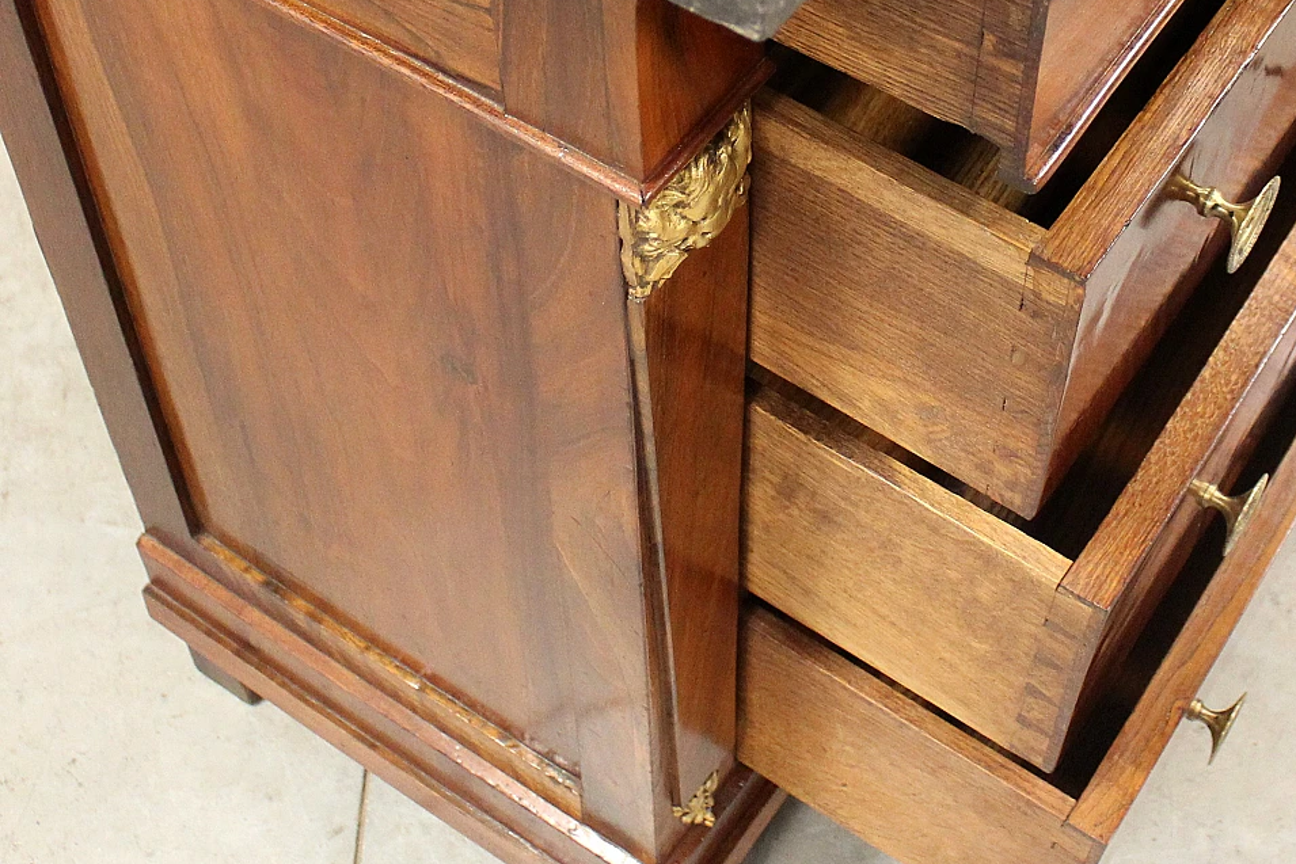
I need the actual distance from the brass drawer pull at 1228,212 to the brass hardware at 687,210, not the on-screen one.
The distance of the brass drawer pull at 1228,212 from the brass hardware at 687,210 is about 0.3 m.
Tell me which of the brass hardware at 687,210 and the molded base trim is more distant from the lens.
Of the two, the brass hardware at 687,210 and the molded base trim, the farther is the molded base trim.
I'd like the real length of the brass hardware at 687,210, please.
The true length of the brass hardware at 687,210, not its pixel size, is 0.1 m.
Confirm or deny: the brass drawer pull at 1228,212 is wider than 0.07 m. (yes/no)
no
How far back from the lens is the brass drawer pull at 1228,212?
The depth of the brass drawer pull at 1228,212 is 1.4 m.
